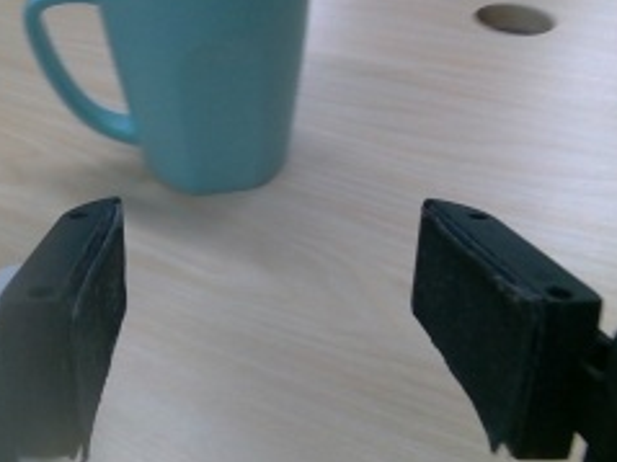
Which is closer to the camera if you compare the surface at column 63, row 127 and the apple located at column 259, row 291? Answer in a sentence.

No apple in view, so I can't say.

Can you measure the surface at column 574, row 202 to the surface at column 210, row 58? A rough figure will do. Answer in a sentence.

They're about 169 millimetres apart.

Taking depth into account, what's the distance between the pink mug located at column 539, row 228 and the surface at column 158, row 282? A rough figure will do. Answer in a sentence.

I don't see the pink mug anywhere in the frame.

Find the distance between the surface at column 538, row 130 and the camera. A rough figure will do. Tell me briefly.

300 millimetres.

Do you see a mug anywhere? (yes/no)

Yes.

